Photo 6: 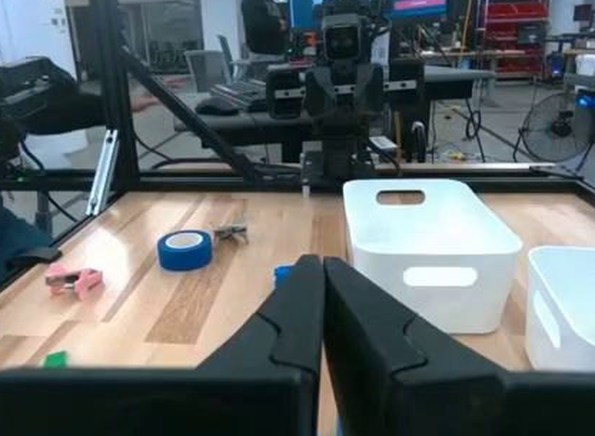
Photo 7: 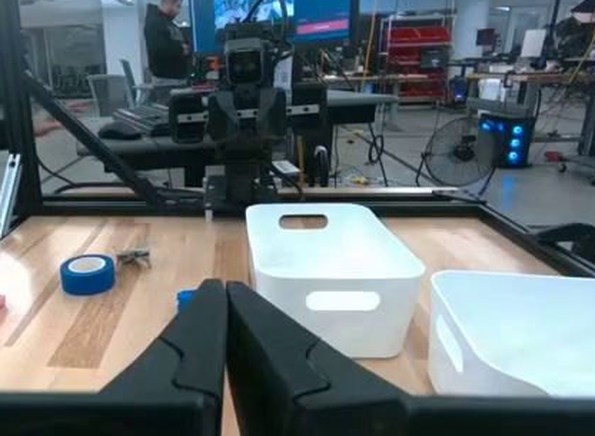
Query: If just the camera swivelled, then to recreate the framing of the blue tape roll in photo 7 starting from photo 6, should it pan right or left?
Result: right
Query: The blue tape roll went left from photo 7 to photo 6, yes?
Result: no
